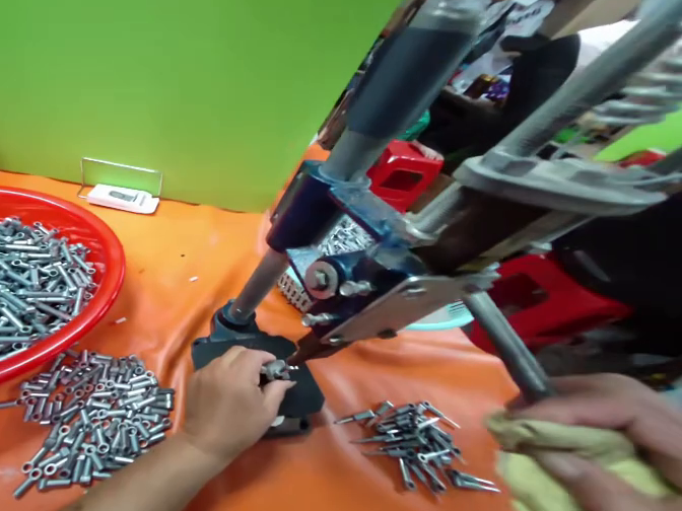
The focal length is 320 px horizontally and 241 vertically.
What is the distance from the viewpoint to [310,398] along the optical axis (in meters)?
0.347

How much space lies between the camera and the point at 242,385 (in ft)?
0.847

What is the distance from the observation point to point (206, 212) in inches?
23.09

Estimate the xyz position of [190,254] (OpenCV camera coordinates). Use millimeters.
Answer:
(-231, -7, 477)

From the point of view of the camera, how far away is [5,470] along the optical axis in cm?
16.6

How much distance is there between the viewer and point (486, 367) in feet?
1.843

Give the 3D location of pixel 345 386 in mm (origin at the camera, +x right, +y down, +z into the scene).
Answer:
(7, 218, 421)

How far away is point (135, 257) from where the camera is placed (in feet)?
1.347

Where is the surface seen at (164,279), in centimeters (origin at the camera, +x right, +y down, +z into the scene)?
(-24.1, 4.3, 40.7)

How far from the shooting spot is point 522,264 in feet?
5.160

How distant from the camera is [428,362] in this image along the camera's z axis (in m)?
0.517

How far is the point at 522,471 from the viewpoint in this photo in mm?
209

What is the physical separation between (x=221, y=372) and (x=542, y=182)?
0.260m
